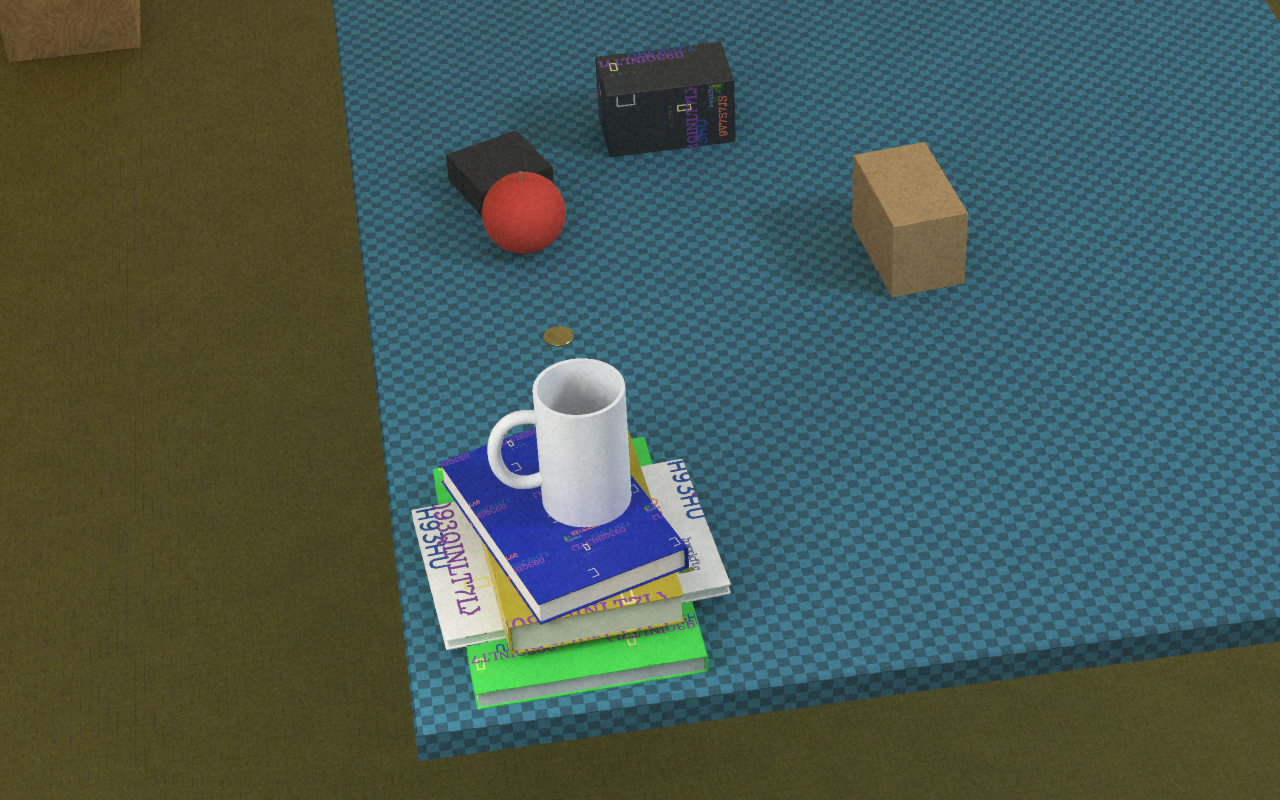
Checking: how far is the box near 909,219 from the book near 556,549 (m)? About 0.48 m
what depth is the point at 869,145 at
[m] About 2.38 m
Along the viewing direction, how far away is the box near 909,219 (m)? About 2.17 m
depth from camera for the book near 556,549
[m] About 1.88 m
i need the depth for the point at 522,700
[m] About 1.87 m
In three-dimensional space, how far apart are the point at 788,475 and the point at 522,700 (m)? About 0.31 m
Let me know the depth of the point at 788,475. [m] About 2.04 m
